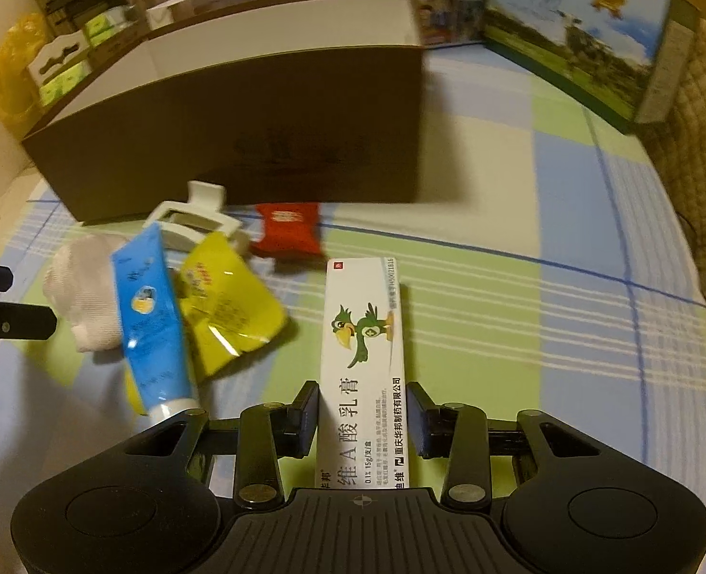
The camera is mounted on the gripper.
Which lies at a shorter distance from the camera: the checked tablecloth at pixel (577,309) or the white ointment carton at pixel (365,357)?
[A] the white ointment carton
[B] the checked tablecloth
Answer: [A]
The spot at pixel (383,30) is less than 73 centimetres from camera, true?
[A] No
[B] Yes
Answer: [B]
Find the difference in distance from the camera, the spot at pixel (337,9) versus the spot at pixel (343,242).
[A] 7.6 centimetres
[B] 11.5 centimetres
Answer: [A]
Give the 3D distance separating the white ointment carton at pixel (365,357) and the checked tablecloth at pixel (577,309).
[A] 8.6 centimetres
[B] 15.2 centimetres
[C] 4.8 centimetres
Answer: [B]
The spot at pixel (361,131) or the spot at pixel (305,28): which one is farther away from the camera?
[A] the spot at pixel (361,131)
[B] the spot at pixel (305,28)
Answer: [B]
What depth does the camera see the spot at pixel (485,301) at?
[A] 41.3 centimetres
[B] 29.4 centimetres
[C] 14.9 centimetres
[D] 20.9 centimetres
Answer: [D]
